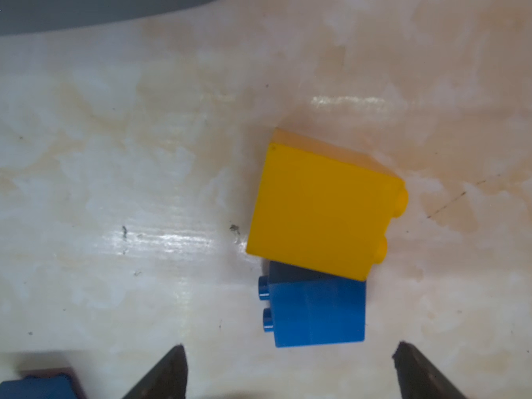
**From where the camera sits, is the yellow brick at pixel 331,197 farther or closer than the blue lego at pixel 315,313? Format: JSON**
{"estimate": "closer"}

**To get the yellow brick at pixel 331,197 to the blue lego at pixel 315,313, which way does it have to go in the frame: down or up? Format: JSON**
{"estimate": "down"}

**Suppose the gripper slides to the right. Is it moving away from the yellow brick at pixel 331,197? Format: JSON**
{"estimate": false}

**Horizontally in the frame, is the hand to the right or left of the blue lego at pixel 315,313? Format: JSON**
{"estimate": "left"}

